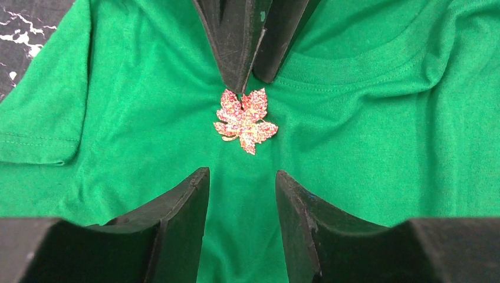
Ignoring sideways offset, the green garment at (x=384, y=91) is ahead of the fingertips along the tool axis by 1.7 in.
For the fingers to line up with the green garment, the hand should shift 3.5 in to the right.
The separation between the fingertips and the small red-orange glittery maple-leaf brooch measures 1.7 in.
